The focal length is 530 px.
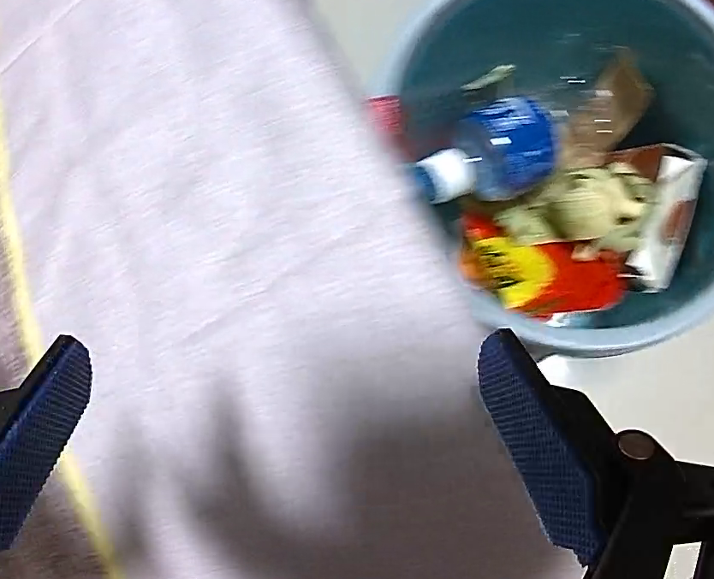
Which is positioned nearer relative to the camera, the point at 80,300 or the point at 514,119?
the point at 80,300

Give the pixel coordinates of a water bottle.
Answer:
[499, 148]

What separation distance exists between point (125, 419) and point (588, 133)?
35.0 centimetres

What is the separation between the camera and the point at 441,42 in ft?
0.95

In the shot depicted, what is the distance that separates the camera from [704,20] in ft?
0.76

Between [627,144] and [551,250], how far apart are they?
0.12 metres

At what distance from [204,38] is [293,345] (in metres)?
0.17

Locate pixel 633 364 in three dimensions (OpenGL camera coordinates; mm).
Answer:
(356, -109, -609)

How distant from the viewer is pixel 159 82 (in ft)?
0.81

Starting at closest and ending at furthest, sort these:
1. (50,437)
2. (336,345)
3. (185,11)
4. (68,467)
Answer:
(50,437) → (336,345) → (68,467) → (185,11)

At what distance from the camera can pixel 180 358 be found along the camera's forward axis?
218mm

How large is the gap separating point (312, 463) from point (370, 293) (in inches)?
2.74

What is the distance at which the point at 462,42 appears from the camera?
0.30 meters

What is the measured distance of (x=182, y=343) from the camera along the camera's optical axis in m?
0.22

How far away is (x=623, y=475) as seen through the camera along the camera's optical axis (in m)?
0.07

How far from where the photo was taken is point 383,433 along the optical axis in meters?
0.19

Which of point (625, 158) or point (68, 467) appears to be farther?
point (625, 158)

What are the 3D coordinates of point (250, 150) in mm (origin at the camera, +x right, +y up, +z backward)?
(-47, 62, -226)
